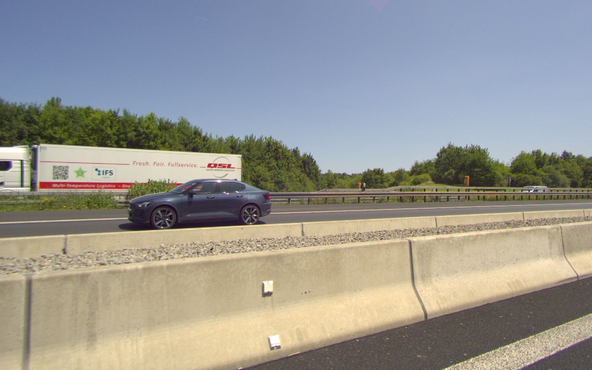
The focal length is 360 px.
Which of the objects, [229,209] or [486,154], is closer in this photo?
[229,209]

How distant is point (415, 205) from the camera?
20.4 m

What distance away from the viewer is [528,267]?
5.19m

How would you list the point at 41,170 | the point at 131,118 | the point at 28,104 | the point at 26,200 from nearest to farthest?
the point at 26,200, the point at 41,170, the point at 28,104, the point at 131,118

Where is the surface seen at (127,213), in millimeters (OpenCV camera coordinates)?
(-6422, 1025, 13547)

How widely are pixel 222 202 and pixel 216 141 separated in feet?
176

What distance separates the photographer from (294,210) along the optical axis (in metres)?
12.6

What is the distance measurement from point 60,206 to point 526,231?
1720 cm

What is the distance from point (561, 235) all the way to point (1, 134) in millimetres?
49966

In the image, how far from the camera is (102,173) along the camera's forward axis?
23.8 metres

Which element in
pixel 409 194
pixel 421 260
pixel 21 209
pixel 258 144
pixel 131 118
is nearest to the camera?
pixel 421 260

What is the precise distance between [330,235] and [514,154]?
8585 centimetres

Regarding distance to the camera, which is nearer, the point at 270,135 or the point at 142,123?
the point at 142,123

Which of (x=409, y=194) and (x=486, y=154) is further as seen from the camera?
(x=486, y=154)

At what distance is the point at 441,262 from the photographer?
4.31 m

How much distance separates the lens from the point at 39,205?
1616 cm

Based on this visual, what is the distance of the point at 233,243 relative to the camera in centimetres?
501

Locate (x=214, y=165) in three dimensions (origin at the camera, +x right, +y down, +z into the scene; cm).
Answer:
(-635, -143, 2764)

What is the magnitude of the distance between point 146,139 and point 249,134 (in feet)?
73.9

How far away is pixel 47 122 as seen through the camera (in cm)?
4369

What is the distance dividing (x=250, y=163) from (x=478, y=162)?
187ft

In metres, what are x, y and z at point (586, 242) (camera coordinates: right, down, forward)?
(5.15, 0.98, 6.36)

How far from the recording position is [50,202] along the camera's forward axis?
645 inches
